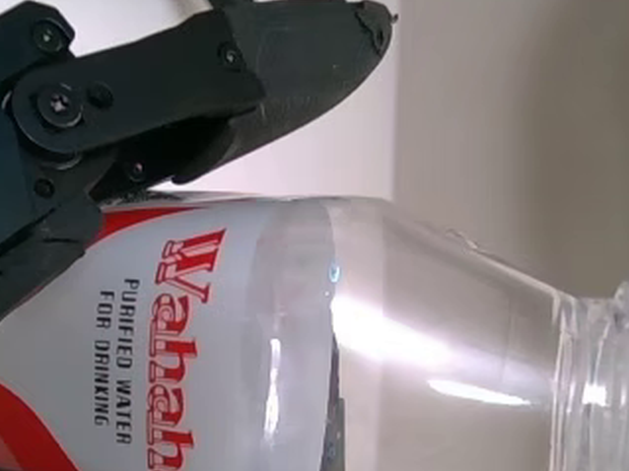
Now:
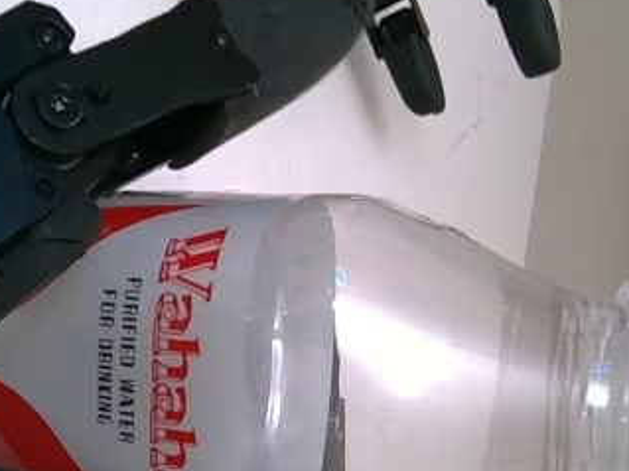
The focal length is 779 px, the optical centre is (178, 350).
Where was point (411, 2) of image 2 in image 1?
out of view
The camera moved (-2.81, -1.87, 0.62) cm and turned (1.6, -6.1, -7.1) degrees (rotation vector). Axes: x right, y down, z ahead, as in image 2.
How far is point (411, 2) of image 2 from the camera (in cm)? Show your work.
Match in image 1: out of view, so can't triangulate
Depth ≈ 39.0 cm
